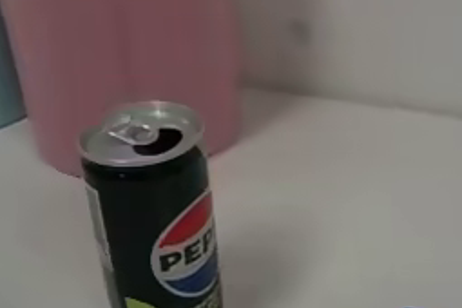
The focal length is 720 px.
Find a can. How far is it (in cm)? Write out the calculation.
Pixel: (147, 187)
Edges: (97, 236), (212, 221)
Size in pixels = sqrt((212 - 97)^2 + (236 - 221)^2) = 116 px
True size ≈ 4.8 cm
Depth = focal length * true size / size in pixels = 720 * 4.8 / 116 = 29.8 cm
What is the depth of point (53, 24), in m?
0.42
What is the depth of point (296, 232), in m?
0.39
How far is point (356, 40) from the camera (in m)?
0.49
